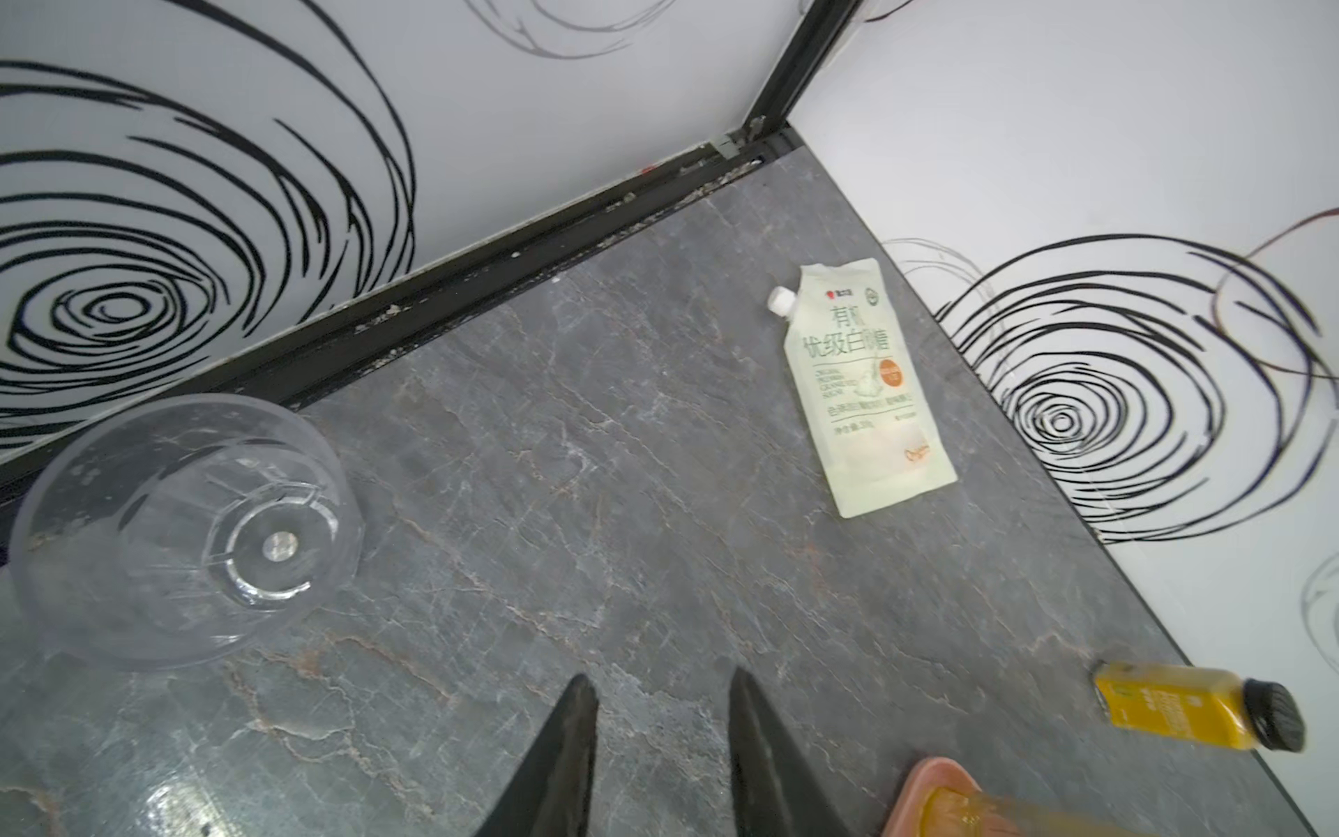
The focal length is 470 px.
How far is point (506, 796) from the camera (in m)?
0.063
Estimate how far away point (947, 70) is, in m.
0.420
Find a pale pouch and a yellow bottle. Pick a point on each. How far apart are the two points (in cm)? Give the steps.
Pale pouch: at (862, 399), depth ≈ 39.4 cm
Yellow bottle: at (1178, 702), depth ≈ 36.6 cm
Gap across the image ≈ 32.5 cm
Depth gap = 39.4 - 36.6 = 2.8 cm
Total distance = √(gap across the image² + depth gap²) = √(32.5² + 2.8²) = 32.6 cm
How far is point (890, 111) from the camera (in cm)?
46.2
